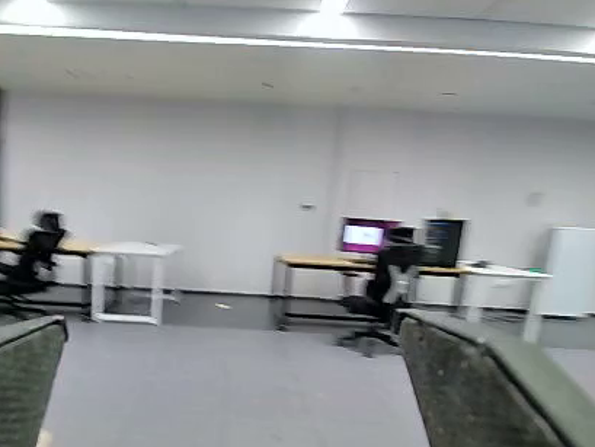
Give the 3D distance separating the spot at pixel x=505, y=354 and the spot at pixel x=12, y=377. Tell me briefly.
About 8.0 cm, straight-line.

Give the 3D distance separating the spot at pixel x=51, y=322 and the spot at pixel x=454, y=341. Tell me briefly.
About 7.8 cm, straight-line.

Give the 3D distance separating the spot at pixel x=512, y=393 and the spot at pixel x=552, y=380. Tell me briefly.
About 0.6 cm, straight-line.

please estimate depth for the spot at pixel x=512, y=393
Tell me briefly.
Looks like 6.5 cm.

